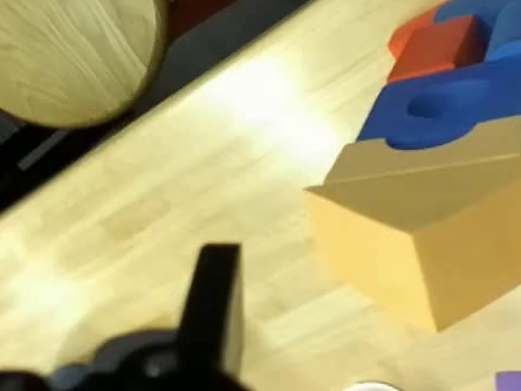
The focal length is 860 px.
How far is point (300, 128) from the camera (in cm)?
66.7
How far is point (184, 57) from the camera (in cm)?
180.4
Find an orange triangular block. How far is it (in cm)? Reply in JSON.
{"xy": [438, 237], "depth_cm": 27.1}
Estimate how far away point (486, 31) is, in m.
0.471
